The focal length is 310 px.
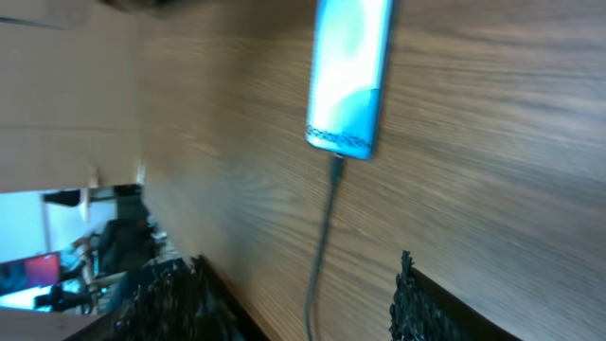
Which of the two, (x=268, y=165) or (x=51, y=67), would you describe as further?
(x=51, y=67)

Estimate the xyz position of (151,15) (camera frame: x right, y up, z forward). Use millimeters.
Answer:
(-323, 334, 664)

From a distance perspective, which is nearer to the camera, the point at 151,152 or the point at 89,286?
the point at 151,152

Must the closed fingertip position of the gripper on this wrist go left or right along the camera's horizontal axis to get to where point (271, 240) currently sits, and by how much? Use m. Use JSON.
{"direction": "left", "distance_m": 0.035}

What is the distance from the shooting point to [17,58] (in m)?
0.623

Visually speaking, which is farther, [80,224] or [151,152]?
[80,224]

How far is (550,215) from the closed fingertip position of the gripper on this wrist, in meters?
0.150

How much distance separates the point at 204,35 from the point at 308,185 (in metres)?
0.311

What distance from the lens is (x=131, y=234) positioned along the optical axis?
3059 millimetres

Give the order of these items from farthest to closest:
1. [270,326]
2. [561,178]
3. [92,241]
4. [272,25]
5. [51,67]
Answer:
[92,241] > [51,67] > [270,326] > [272,25] > [561,178]

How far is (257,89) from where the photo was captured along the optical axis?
368 mm

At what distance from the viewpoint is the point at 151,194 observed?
2.521 ft

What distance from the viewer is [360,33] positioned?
238 millimetres

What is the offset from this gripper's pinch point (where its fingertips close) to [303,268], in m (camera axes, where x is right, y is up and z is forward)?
(0.003, -0.070, 0.230)

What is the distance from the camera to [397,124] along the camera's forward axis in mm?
229

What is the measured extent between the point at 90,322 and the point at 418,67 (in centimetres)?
39.0

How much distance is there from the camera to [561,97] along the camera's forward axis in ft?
0.511

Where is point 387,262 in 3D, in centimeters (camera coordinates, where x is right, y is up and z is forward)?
(6.9, -7.5, 24.3)

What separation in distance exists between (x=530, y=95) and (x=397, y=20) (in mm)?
104

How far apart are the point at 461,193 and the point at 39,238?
152.69 inches

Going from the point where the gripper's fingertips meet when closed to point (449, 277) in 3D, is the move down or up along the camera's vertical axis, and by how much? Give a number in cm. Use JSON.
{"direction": "down", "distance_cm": 3.8}

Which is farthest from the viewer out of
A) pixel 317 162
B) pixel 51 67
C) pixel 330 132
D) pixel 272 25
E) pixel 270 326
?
pixel 51 67

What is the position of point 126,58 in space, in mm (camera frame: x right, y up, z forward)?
(-425, 270, 745)

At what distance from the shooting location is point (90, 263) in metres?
2.254

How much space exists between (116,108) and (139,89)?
0.072 metres

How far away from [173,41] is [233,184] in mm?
328

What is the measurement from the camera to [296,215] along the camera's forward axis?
32.7 centimetres
